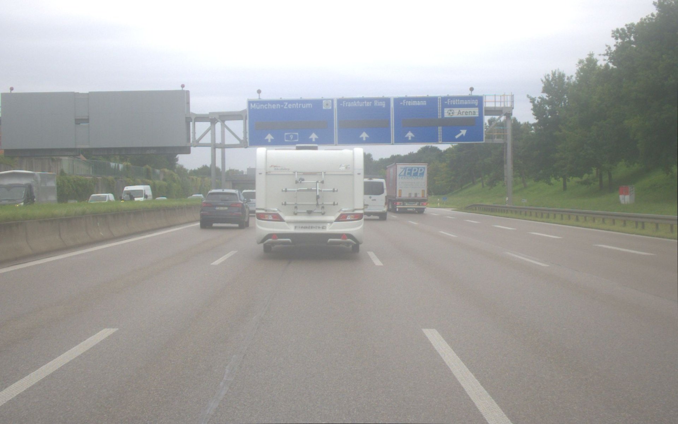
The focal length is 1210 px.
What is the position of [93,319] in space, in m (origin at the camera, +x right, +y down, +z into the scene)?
(-2.89, 1.32, 14.33)

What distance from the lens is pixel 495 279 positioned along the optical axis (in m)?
21.6

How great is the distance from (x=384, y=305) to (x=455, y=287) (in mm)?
3428

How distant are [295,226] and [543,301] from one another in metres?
9.38

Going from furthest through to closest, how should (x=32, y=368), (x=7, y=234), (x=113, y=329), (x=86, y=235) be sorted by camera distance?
1. (x=86, y=235)
2. (x=7, y=234)
3. (x=113, y=329)
4. (x=32, y=368)

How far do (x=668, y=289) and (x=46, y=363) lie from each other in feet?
39.5

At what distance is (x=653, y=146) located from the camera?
71.8 meters

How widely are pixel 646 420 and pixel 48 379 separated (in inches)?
187

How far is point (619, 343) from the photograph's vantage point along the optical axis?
12.5 metres

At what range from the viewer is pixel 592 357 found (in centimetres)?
1130

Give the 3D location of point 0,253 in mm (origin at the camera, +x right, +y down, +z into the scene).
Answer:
(-6752, 902, 24285)

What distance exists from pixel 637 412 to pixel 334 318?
6.60 m

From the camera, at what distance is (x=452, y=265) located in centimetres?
2564

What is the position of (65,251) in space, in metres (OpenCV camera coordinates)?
(-6.66, 1.07, 29.71)

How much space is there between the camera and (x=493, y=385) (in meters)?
9.70

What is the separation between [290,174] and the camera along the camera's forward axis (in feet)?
85.3

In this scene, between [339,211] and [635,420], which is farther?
[339,211]

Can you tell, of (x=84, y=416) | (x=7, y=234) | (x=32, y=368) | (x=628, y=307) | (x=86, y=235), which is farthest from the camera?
(x=86, y=235)

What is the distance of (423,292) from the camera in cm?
1889

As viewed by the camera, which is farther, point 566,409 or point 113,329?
point 113,329

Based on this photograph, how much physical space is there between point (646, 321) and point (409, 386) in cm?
610

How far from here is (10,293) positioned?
1783 cm
